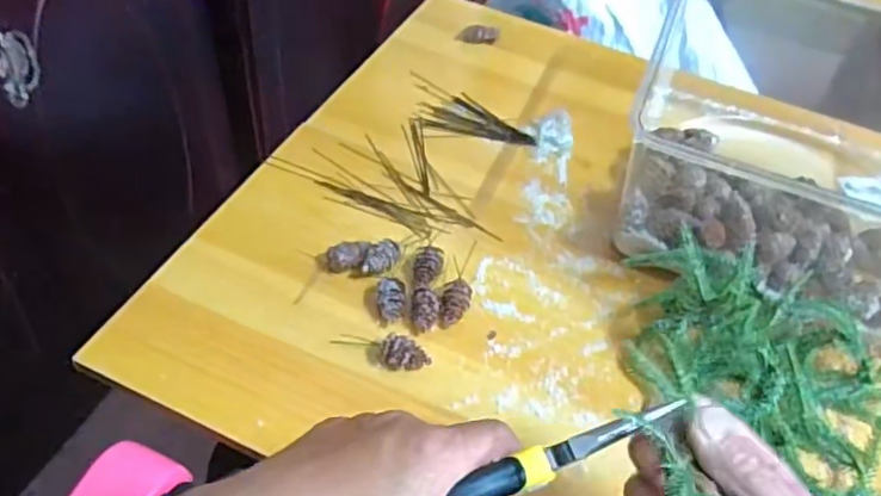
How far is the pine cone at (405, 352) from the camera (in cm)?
48.6
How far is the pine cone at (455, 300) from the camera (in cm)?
52.3
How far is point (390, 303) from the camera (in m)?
0.51
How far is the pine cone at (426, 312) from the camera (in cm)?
51.2
